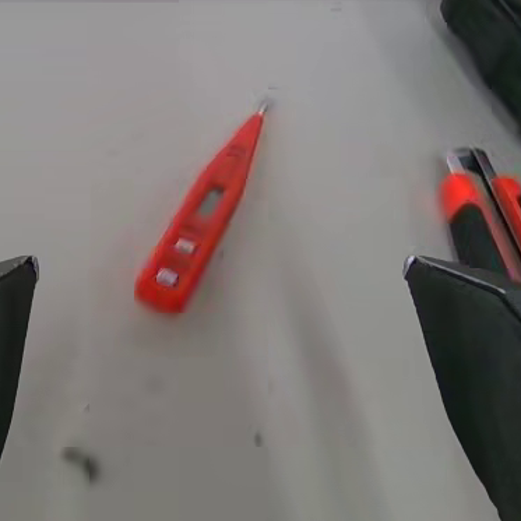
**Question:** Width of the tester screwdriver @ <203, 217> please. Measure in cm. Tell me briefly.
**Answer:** The tester screwdriver @ <203, 217> measures 1.8 centimetres across.

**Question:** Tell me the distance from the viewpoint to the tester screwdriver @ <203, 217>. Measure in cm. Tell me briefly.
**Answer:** Along the camera's viewing axis, the tester screwdriver @ <203, 217> is 19.5 centimetres out.

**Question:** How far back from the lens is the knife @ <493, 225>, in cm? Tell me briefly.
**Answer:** The estimated depth of the knife @ <493, 225> from the camera is 19.7 centimetres.

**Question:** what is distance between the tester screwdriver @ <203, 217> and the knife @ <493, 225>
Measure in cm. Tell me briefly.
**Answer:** The distance from the tester screwdriver @ <203, 217> to the knife @ <493, 225> is 10.4 centimetres.

